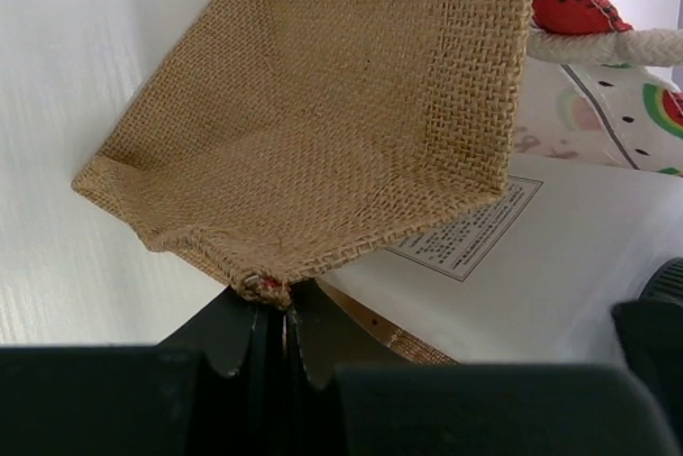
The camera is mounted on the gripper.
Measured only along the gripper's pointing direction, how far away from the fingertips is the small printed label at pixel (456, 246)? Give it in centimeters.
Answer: About 2 cm
